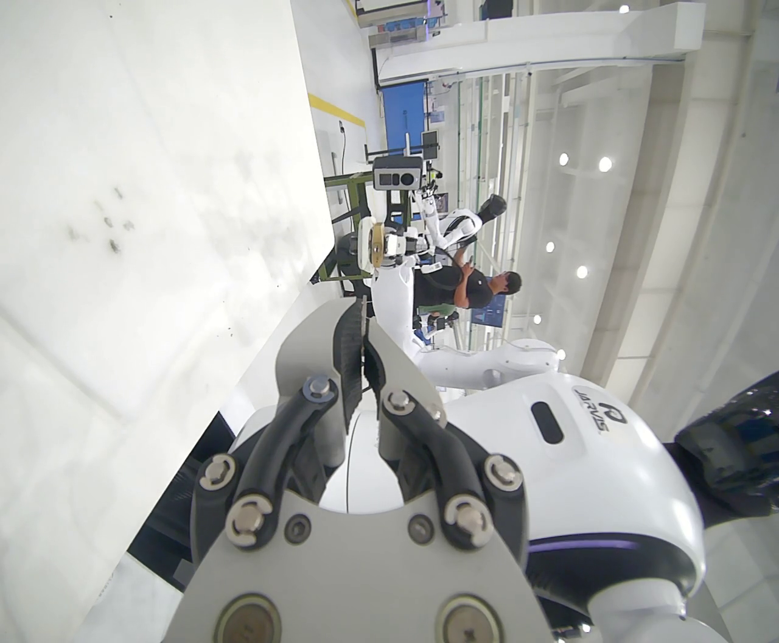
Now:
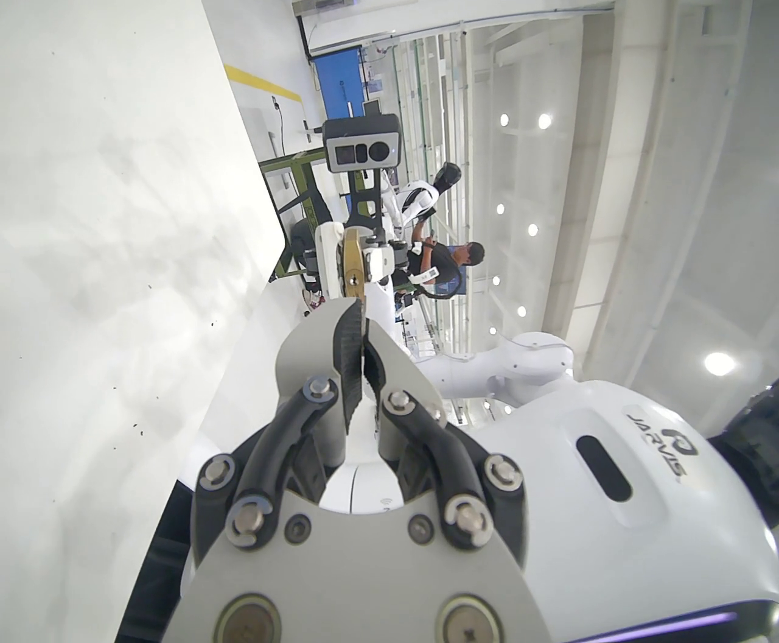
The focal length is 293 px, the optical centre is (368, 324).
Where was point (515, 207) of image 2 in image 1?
[565, 246]
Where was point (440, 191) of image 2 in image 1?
[484, 221]
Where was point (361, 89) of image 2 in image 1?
[422, 119]
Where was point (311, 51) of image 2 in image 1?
[381, 81]
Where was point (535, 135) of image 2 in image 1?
[594, 177]
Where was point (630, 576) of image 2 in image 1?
[547, 494]
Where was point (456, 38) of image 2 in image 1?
[521, 77]
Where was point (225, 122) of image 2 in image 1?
[304, 144]
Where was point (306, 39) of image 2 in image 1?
[377, 70]
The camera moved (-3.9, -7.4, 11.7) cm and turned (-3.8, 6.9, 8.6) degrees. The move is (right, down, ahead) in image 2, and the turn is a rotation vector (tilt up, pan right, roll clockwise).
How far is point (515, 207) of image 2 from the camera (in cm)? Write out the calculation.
Match in image 1: (565, 246)
Lens distortion: small
Without the rotation = (565, 246) rotated by (3.8, -6.9, -8.6) degrees = (507, 206)
Shift in x = 507 - 515 = -8 px, too small to triangulate
Estimated depth ~ 490.7 cm
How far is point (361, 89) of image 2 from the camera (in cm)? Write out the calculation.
Match in image 1: (422, 119)
Lens distortion: too large to triangulate
Estimated depth ~ 495.9 cm
